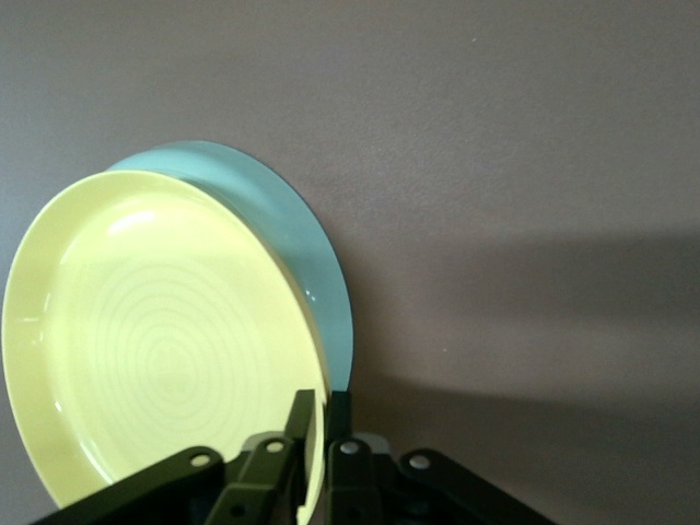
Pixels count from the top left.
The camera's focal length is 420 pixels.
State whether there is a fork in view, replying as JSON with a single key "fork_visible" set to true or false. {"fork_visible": false}
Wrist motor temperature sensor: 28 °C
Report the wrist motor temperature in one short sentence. The wrist motor temperature is 28 °C.
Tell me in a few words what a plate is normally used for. Serving and eating food
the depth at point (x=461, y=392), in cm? Approximately 17.3 cm.
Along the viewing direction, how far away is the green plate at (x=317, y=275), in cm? Looks like 18.4 cm.
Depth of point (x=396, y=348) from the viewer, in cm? Approximately 18.1 cm.
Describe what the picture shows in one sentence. A black gripper is at the edge of a pale yellow plate that overlaps a light blue plate, against a plain grey-brown surface.
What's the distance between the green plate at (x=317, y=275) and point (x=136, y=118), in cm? About 13.1 cm.
